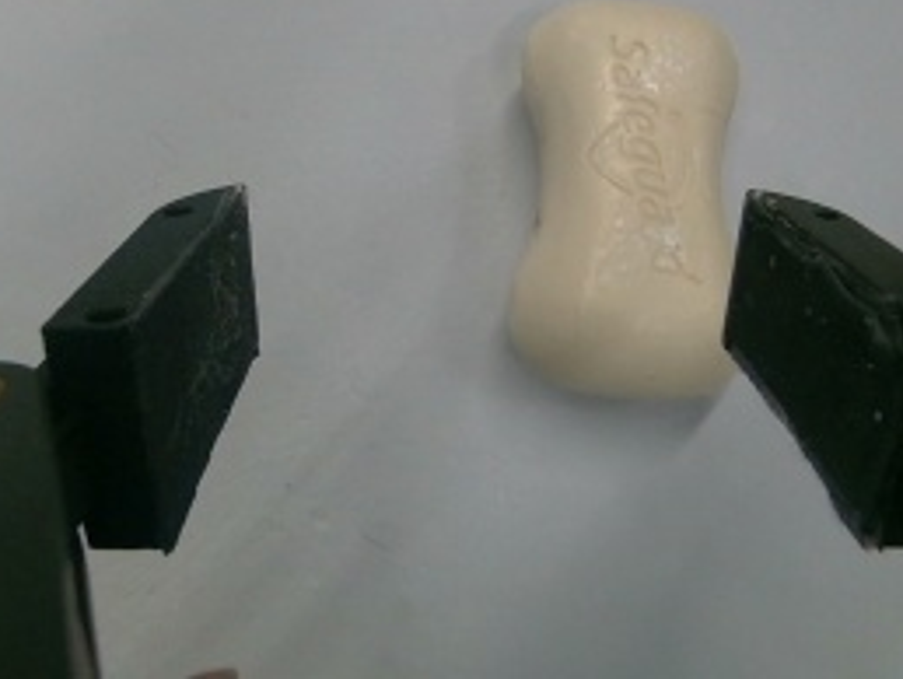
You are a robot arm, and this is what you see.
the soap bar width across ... 3.7 centimetres
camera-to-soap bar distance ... 16.5 centimetres
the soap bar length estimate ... 8.8 centimetres
